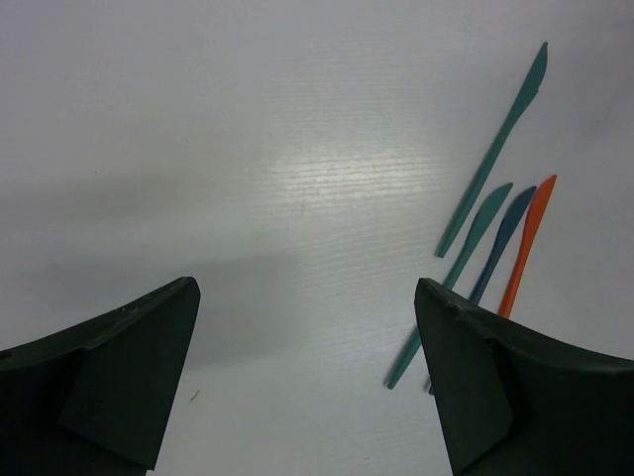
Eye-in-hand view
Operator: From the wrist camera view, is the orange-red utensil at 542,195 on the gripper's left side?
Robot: No
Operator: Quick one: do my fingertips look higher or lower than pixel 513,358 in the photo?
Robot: Higher.
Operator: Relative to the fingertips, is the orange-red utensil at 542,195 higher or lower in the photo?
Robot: Higher.
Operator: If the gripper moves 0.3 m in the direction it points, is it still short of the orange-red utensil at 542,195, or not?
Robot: No
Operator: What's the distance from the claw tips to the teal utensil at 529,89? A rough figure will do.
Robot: About 0.27 m.
